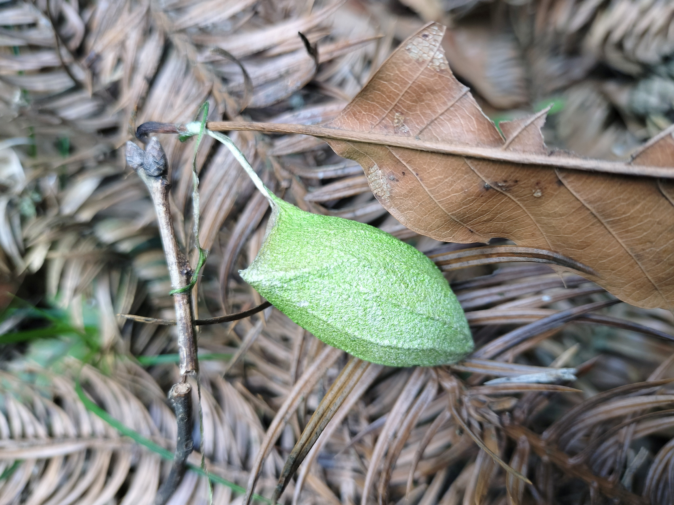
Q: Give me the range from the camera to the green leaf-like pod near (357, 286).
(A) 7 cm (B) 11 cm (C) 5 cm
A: (A)
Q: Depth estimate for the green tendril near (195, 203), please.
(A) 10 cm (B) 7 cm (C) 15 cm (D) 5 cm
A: (B)
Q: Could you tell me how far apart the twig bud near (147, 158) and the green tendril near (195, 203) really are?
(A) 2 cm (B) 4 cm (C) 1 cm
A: (C)
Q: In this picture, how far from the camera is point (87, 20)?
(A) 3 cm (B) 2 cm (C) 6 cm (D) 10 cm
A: (D)
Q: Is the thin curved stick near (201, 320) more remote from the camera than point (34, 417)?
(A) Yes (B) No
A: (B)
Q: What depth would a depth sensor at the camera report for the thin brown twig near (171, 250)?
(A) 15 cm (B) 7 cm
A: (B)
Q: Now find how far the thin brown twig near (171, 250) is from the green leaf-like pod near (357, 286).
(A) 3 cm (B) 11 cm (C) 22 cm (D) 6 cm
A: (A)
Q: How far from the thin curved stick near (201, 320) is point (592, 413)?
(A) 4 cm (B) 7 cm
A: (B)
